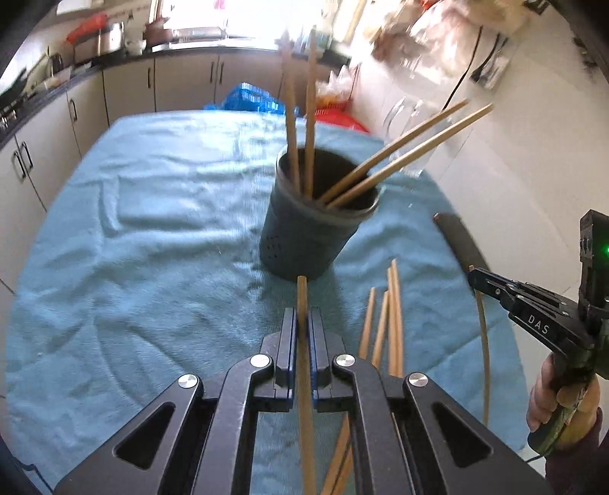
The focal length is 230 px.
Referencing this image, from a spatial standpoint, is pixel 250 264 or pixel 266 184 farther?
pixel 266 184

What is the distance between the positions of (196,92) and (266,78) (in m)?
0.402

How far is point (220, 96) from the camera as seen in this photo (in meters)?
1.038

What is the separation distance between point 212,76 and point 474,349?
147.3 cm

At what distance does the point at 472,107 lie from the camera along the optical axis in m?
0.407

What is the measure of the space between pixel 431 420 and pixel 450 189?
66.7 cm

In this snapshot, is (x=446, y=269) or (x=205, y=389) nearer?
(x=205, y=389)

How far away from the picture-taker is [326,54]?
3.825 feet

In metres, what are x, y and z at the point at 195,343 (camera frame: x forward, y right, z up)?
(0.165, -0.087, -0.072)

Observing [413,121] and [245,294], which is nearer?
[245,294]

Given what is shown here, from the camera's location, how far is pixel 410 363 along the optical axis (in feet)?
0.657

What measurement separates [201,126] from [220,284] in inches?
12.46

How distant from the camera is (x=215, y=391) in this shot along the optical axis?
65 mm

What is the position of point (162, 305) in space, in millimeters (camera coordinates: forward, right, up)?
(173, -121, -45)

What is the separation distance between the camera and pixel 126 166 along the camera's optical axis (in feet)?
0.831

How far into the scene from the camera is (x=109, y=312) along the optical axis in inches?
5.92

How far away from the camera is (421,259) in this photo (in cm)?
29.1
